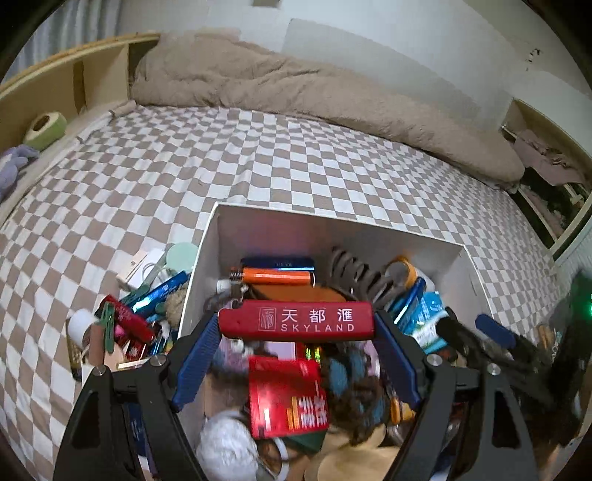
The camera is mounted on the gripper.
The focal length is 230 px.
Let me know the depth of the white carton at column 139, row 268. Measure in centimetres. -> That's 23.2 centimetres.
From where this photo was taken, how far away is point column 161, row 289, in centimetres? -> It's roughly 22.4 centimetres from the lens.
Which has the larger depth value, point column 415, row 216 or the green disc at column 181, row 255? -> point column 415, row 216
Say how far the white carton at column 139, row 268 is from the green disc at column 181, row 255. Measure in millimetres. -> Around 61 millimetres.
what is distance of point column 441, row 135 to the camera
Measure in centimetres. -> Its depth is about 68.5 centimetres.
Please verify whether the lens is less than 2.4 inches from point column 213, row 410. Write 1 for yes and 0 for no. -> 0
